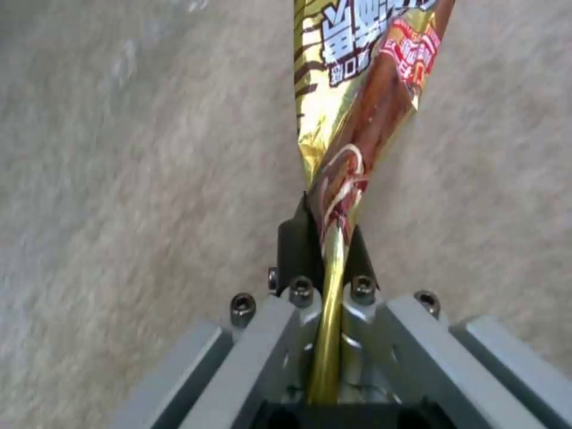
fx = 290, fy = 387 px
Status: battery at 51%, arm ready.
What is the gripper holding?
It is holding a shiny gold and brown-red food wrapper.

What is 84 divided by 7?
12

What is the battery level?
51%

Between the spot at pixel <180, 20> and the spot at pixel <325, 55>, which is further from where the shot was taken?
The spot at pixel <180, 20>.

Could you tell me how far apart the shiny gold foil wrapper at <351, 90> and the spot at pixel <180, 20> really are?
16 centimeters.

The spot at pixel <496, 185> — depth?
17 centimeters.

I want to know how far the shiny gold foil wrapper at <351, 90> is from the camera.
14 centimeters.

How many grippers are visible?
Just one

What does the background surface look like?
Mottled greyish beige

